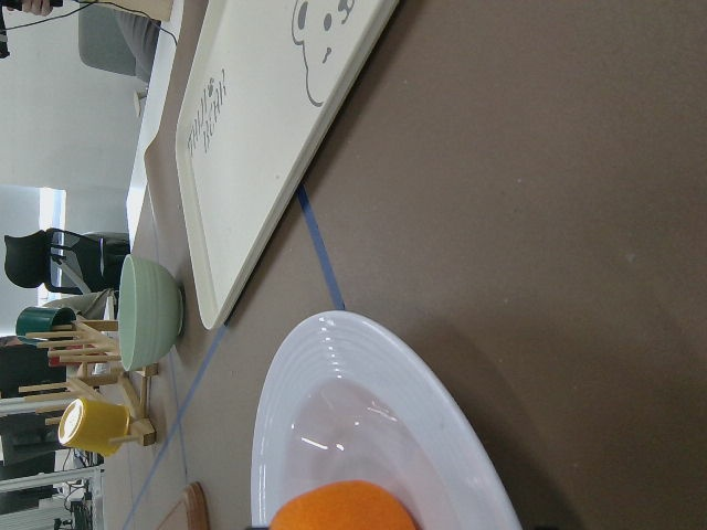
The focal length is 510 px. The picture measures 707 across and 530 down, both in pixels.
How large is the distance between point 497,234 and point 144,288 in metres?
0.468

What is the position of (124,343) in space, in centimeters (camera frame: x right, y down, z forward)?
(-28.7, 10.1, 63.7)

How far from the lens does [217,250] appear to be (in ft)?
1.575

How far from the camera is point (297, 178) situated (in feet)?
1.048

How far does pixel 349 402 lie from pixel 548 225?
0.122 meters

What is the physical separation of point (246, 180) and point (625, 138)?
1.043ft

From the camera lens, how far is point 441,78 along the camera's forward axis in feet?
0.710

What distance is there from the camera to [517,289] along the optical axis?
18.0 cm

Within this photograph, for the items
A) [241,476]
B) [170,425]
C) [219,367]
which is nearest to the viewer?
[241,476]

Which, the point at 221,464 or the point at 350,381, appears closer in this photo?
the point at 350,381

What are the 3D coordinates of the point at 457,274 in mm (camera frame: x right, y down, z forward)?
(42, 4, 205)

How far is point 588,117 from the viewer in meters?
0.158

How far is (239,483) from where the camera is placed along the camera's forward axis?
421 mm

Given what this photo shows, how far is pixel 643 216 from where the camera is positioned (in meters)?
0.143

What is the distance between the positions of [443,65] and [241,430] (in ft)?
1.074

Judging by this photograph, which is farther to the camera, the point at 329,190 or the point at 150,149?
the point at 150,149

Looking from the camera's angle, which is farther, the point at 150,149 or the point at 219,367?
the point at 150,149

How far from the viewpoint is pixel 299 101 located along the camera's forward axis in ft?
1.091

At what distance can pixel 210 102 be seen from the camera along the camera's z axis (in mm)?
514

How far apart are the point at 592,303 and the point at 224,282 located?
0.356 metres

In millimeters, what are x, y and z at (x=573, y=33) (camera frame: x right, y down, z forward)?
(70, -74, 163)

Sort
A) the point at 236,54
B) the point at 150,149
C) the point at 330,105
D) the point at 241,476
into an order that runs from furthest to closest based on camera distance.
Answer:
1. the point at 150,149
2. the point at 236,54
3. the point at 241,476
4. the point at 330,105

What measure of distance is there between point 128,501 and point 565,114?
1.009 metres
